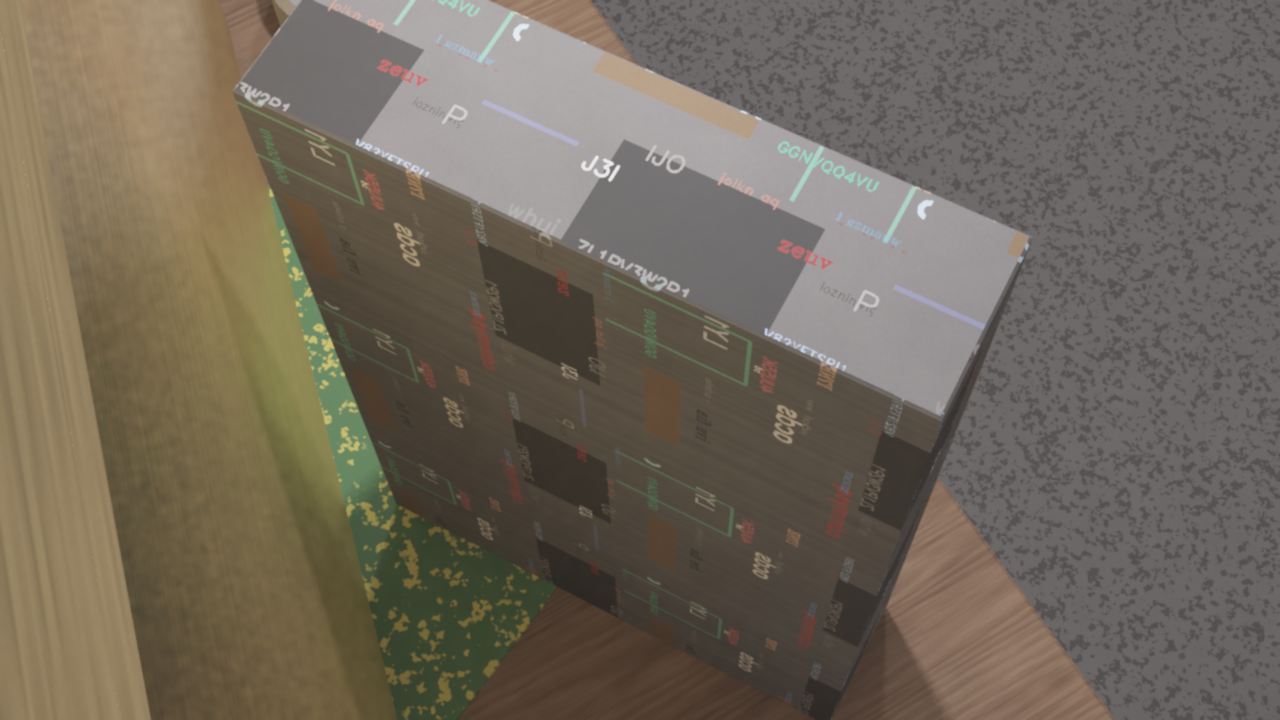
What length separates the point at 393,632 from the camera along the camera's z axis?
670mm

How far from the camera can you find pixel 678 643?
25.90 inches

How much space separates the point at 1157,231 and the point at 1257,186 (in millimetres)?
101

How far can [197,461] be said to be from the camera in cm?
34.1

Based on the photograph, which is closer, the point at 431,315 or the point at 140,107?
the point at 140,107

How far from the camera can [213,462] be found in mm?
362

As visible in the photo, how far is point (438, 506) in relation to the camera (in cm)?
66.3

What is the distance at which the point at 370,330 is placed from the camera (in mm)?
528

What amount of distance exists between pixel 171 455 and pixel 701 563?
0.27 m

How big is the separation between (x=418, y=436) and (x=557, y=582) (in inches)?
4.12

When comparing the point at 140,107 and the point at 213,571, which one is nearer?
the point at 213,571

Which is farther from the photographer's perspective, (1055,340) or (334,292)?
(1055,340)

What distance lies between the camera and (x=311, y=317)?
2.392ft

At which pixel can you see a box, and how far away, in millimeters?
[628,324], 428 millimeters

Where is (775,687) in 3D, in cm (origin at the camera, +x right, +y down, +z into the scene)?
(5.1, 12.3, 64.2)

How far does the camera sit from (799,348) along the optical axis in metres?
0.40

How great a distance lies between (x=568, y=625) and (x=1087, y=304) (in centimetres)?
86.3

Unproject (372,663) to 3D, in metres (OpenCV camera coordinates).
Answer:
(-0.096, 0.109, 0.614)
